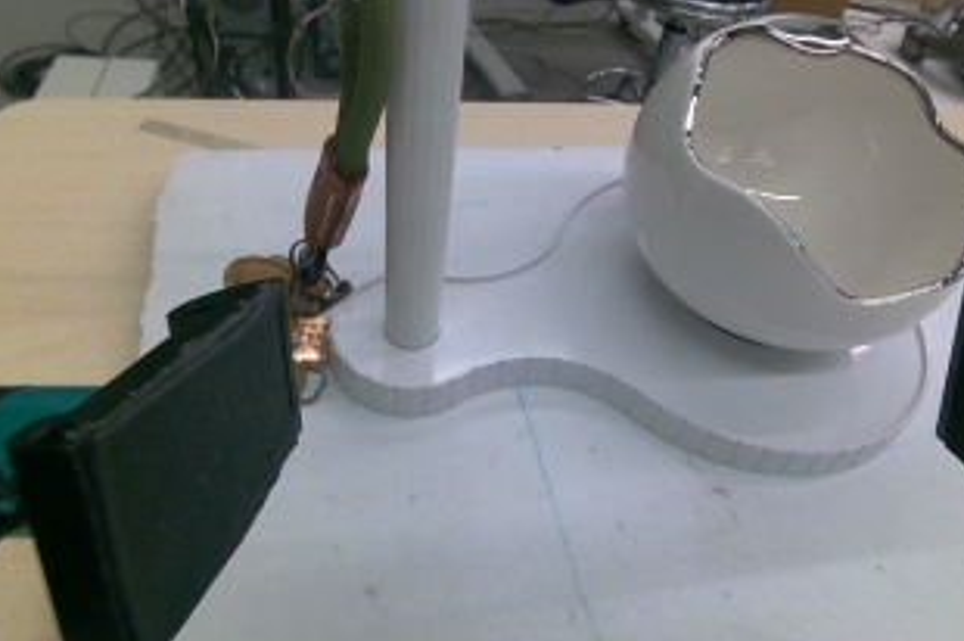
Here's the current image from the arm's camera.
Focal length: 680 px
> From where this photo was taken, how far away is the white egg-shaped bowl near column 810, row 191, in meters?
The depth is 0.301 meters.
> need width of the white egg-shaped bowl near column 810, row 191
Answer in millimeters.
I'd put it at 124 millimeters.
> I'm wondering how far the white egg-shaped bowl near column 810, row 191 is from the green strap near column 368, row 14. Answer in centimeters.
Best guess: 21.4 centimeters.
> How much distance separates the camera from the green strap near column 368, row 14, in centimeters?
Estimated at 15.9 centimeters.
